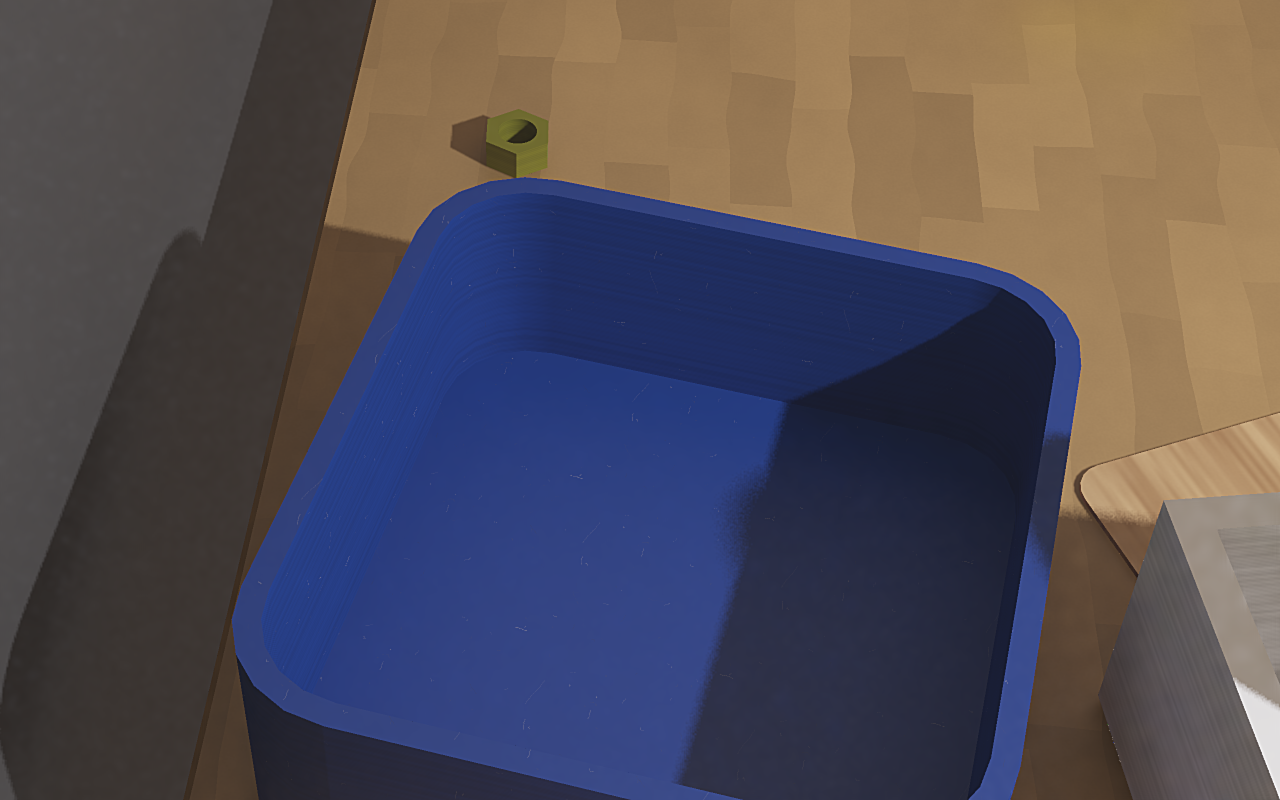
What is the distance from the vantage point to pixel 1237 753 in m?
0.448

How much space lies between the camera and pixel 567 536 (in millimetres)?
563

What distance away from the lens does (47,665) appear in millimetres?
544

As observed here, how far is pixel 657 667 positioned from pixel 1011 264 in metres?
0.192

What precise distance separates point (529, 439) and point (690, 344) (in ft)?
0.172

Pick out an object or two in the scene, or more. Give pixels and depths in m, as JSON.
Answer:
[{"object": "bin", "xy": [665, 518], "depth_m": 0.569}]

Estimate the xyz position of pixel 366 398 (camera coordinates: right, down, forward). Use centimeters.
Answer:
(-6.7, 0.0, 51.7)

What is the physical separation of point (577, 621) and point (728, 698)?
44mm

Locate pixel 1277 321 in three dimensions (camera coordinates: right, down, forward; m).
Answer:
(0.191, -0.024, 0.636)

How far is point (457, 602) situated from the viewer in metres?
0.546

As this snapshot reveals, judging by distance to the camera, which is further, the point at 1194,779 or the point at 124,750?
the point at 124,750

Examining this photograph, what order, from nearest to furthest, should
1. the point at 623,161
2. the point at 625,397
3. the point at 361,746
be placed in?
the point at 361,746 < the point at 625,397 < the point at 623,161

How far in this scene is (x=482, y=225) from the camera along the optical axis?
22.44 inches

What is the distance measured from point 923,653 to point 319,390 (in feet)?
0.609

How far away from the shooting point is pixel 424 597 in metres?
0.547

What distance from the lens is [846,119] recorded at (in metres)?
0.694

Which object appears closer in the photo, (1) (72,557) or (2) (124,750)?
(1) (72,557)

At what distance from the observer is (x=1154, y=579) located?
49.1 cm
